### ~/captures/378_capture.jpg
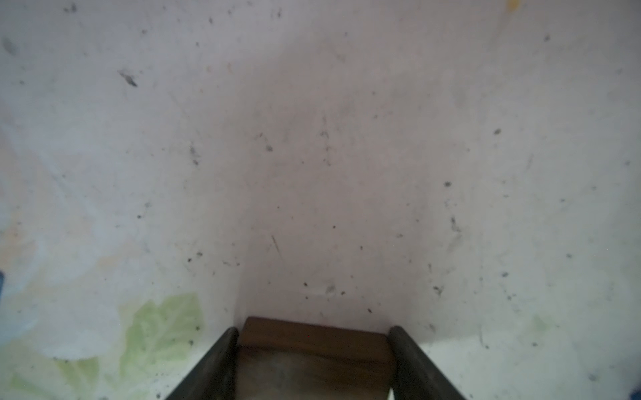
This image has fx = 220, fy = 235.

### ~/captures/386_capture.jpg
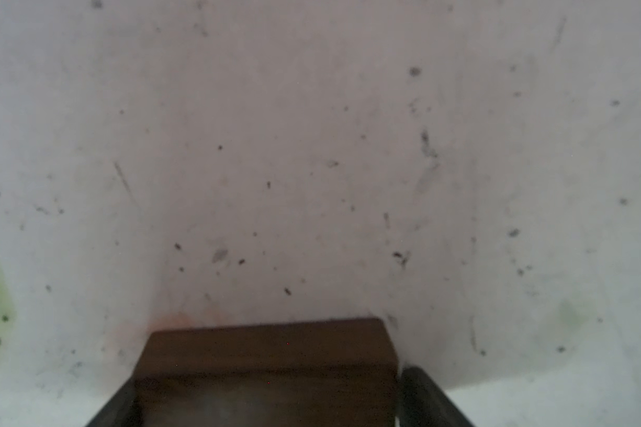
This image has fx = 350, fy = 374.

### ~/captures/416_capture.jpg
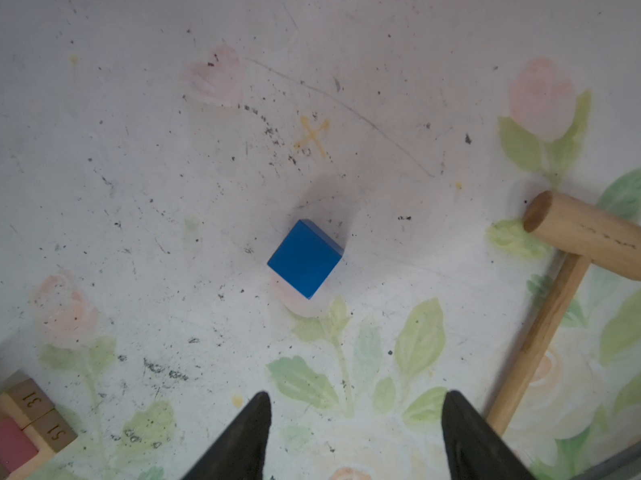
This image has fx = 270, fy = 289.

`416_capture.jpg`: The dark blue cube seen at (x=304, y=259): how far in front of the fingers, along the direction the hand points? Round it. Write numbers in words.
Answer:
Seven centimetres.
